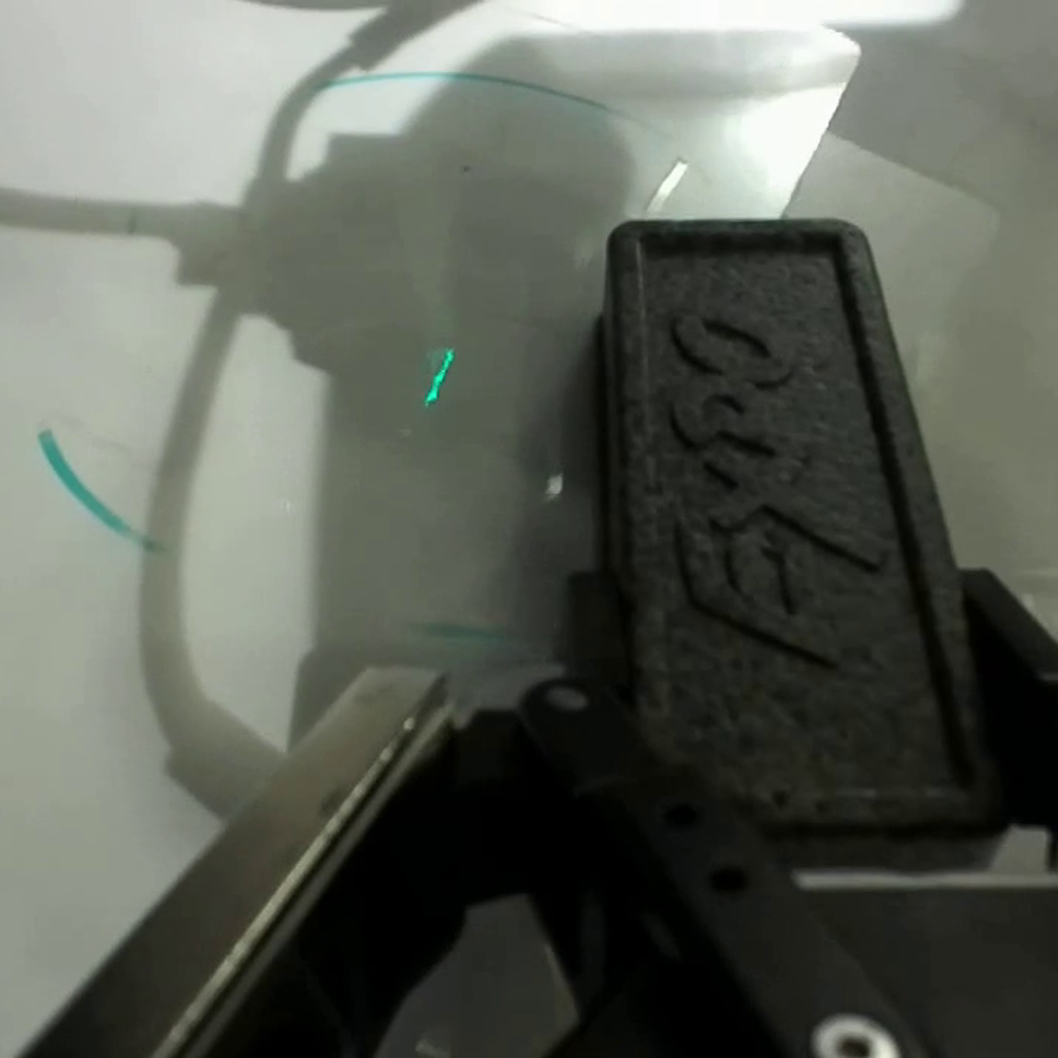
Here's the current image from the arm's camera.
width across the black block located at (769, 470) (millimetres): 48
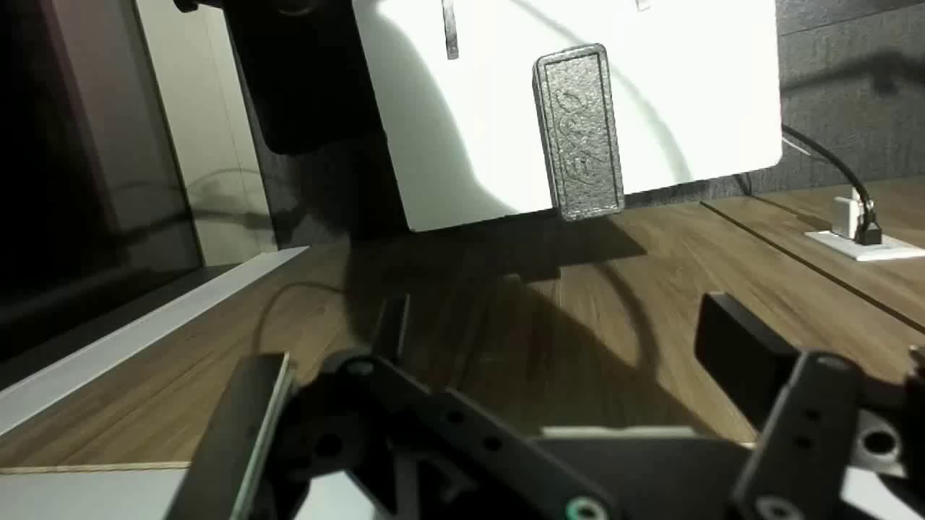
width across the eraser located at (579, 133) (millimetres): 57
